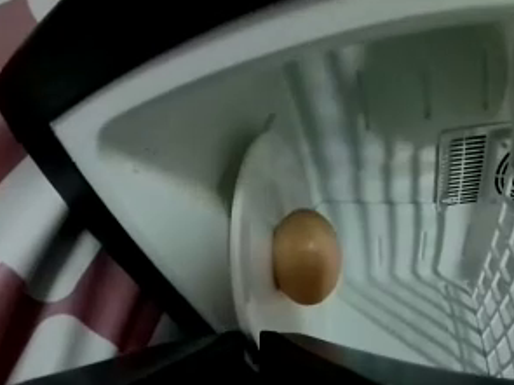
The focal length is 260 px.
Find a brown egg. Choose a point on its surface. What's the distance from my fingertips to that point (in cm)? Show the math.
Where the fingertips would meet: at (270, 329), depth ≈ 11.0 cm
Brown egg: at (307, 256), depth ≈ 13.4 cm
Ahead = object depth − fingertip depth = 13.4 − 11.0 = 2.4 cm
Right of the fingertips ≈ 2.1 cm
Down from the fingertips ≈ -2.8 cm
Distance = √(ahead² + right² + down²) = √(2.4² + 2.1² + (-2.8)²) = 4.2 cm
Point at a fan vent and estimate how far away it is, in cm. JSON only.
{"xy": [469, 164], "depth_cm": 23.1}
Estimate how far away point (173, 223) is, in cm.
9.3
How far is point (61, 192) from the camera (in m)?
0.078
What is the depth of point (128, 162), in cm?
7.4
